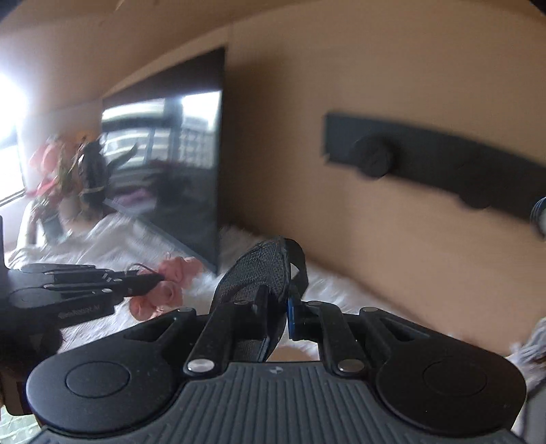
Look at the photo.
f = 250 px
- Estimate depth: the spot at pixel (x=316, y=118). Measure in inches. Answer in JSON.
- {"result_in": 16}
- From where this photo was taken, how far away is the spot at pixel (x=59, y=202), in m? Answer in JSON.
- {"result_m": 0.83}
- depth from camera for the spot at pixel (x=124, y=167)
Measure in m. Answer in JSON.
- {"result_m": 0.69}
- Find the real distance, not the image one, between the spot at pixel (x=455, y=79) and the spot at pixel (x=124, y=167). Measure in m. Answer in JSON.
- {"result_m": 0.85}
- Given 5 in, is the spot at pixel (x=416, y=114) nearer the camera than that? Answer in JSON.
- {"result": false}
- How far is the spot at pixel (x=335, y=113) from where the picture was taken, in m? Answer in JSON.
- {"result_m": 0.37}
